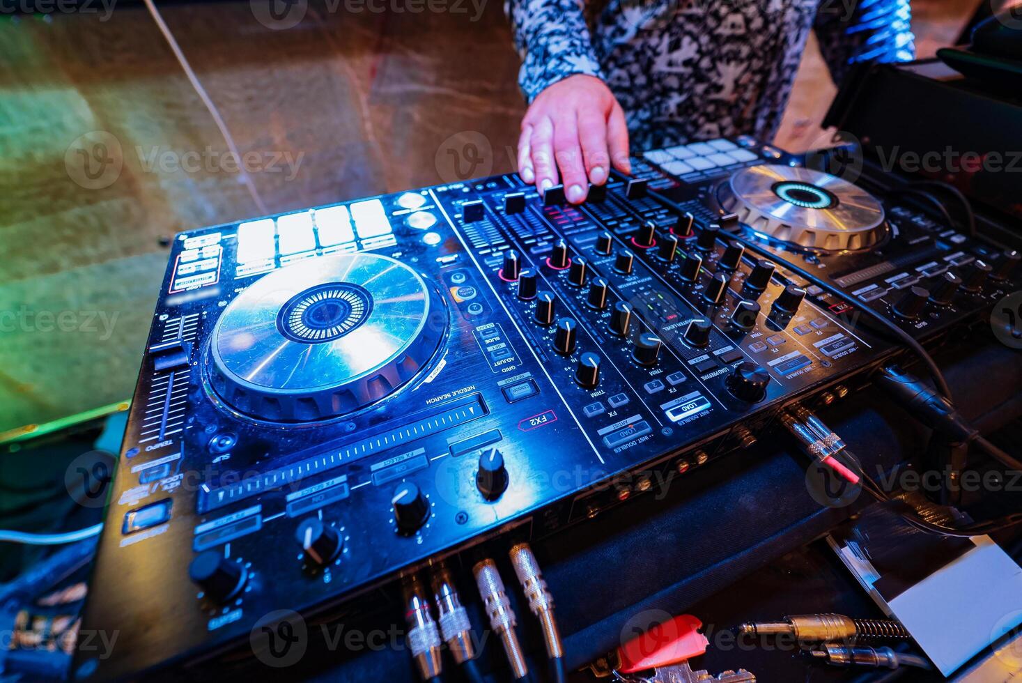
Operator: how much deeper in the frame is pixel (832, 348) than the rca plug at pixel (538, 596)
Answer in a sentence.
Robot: It's 76 millimeters farther away.
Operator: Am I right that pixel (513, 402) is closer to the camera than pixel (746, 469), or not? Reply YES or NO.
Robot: YES.
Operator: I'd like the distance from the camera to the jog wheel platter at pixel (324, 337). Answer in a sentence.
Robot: It's 266 millimeters away.
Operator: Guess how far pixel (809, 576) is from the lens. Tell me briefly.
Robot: Roughly 301 millimeters from the viewpoint.
